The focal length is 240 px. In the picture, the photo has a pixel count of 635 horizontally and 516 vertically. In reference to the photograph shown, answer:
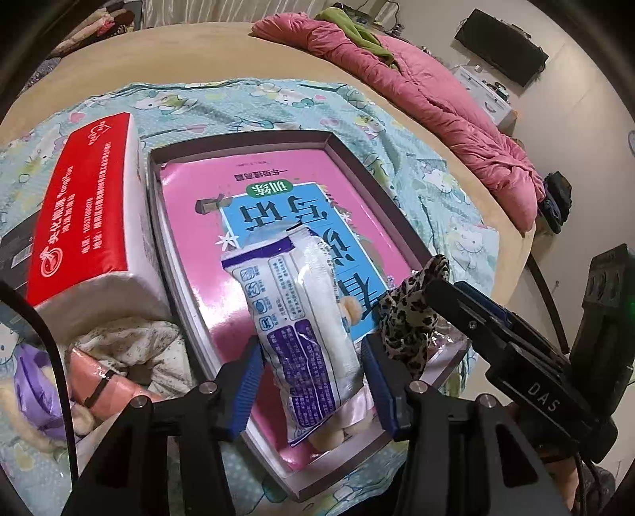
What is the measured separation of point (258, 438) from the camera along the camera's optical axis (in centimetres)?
13.1

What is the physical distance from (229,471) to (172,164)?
265mm

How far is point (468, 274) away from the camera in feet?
0.976

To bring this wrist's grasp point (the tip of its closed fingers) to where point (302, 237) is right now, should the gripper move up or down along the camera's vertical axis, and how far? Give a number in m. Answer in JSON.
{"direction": "up", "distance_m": 0.054}

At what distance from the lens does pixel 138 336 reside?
0.347 ft

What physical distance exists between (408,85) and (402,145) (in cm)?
38.4

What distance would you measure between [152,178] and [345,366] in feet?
0.704

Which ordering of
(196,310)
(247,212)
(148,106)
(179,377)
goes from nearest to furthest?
(179,377) → (196,310) → (247,212) → (148,106)

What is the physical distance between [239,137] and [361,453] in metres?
0.305

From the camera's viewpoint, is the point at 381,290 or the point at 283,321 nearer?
the point at 283,321

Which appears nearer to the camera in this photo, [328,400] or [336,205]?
[328,400]

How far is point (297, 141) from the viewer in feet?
0.876

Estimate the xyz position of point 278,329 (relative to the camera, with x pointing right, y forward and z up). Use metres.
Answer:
(-0.017, 0.107, -0.024)

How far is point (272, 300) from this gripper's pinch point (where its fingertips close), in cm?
3.8

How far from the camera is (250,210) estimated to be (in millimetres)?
211

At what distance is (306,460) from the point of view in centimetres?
13.2

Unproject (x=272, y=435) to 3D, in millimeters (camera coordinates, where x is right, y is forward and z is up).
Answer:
(-29, 136, -105)

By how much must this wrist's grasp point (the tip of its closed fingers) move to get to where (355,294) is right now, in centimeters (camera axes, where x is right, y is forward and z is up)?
(3.5, 8.1, 2.0)

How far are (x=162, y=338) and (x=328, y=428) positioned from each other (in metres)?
0.113

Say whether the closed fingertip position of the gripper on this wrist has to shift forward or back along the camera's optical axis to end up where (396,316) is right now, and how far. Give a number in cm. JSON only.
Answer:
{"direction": "forward", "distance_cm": 3.2}

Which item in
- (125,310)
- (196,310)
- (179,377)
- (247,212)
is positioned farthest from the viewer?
(247,212)

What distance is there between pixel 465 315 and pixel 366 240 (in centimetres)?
14.6

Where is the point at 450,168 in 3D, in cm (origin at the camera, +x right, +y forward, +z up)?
(31.0, 45.4, 25.0)

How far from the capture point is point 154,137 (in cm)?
22.2

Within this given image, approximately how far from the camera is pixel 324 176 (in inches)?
10.59

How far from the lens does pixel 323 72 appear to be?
51.5 centimetres
